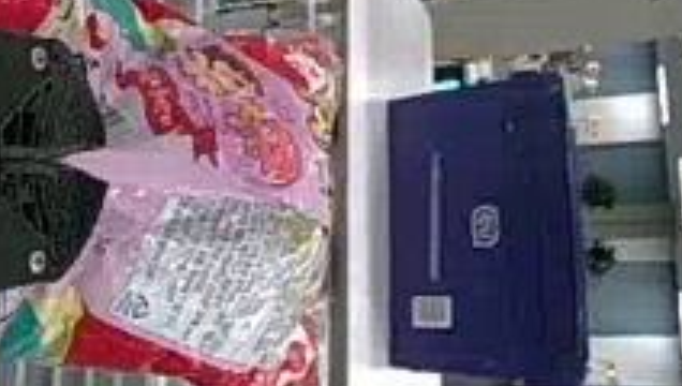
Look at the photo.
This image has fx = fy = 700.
Input: How far back from the lens is point column 355, row 91? Reply in plain English.
Output: It's about 120cm away.
Input: Give me the depth of point column 451, row 204. Reply in plain English.
Output: I'd estimate 124cm.
Input: From where this photo was taken, how far away is point column 406, row 352? Reply in plain English.
Output: Approximately 123cm.
Input: What's the depth to point column 384, row 355? Reply in plain English.
Output: About 123cm from the camera.
